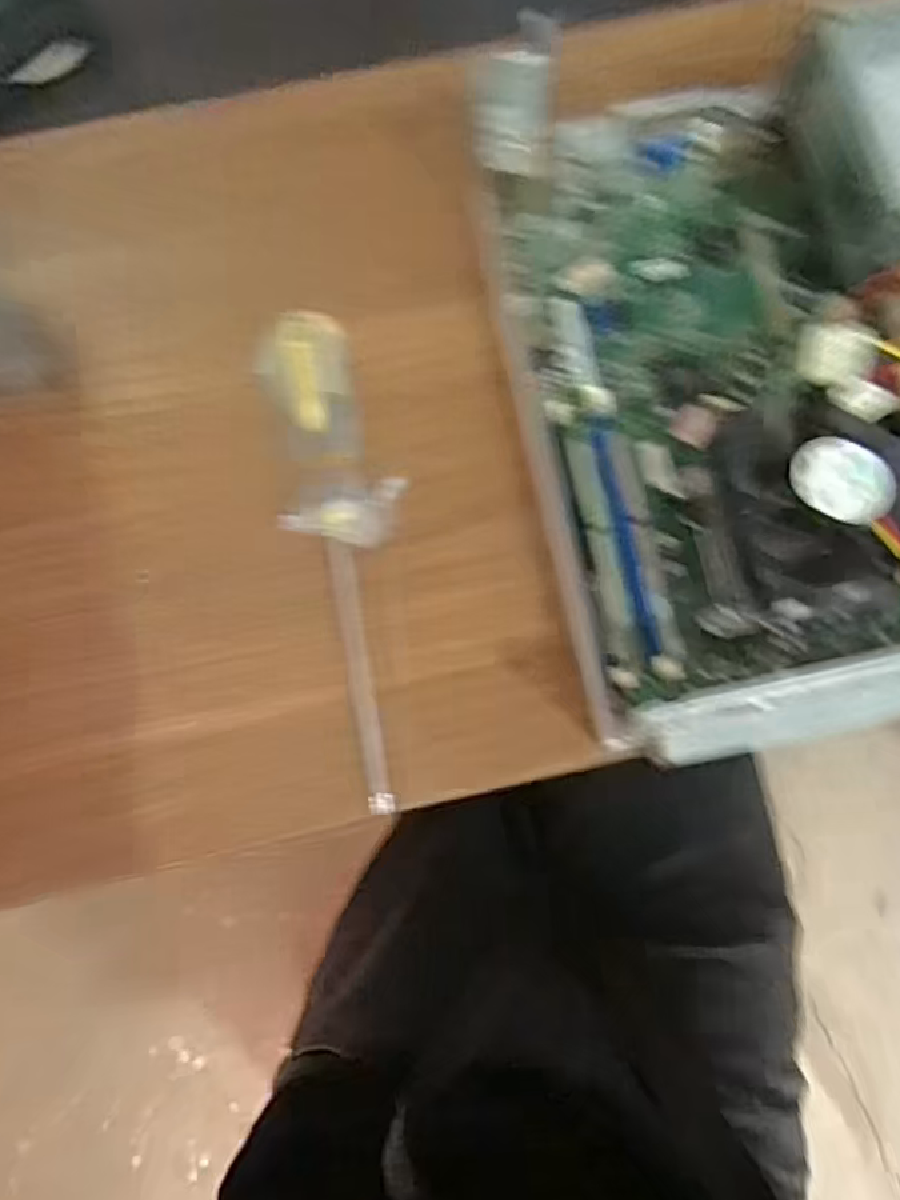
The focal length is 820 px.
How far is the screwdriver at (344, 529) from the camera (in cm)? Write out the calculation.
Edge pixels: (309, 310), (388, 817)
Physical span parallel to the image plane ≈ 25.7 cm
Span in pixels = sqrt((388 - 309)^2 + (817 - 310)^2) = 513 px
Depth = focal length * physical span / span in pixels = 820 * 25.7 / 513 = 41.1 cm
